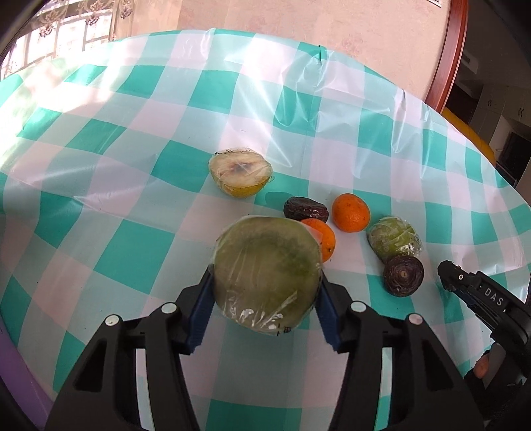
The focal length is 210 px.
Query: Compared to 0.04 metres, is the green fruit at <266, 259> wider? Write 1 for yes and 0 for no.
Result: 1
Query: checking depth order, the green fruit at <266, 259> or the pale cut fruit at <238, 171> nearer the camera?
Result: green fruit
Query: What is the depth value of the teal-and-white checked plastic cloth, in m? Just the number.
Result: 0.157
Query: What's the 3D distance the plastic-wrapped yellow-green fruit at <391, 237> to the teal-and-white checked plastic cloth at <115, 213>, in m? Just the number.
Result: 0.270
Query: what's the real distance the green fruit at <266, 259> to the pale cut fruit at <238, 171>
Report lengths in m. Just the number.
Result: 0.114
